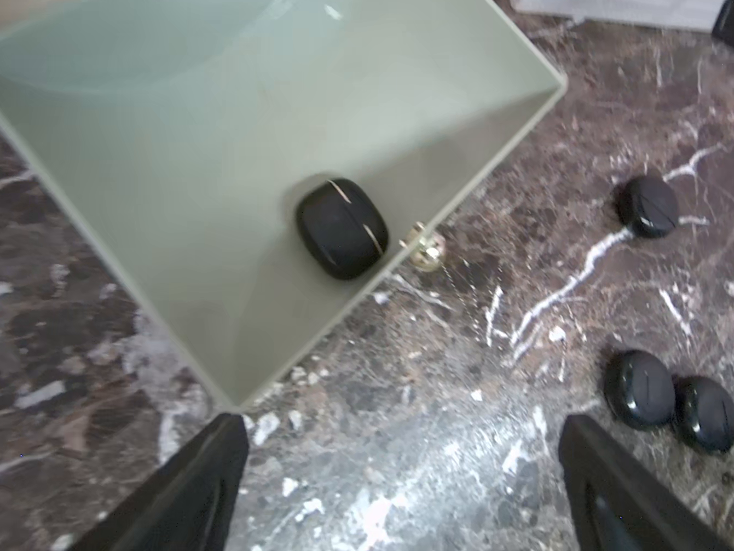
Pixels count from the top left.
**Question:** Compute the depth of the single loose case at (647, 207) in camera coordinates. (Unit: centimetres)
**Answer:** That's 28.6 cm.

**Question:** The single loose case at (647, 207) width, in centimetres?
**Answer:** Probably around 4.9 cm.

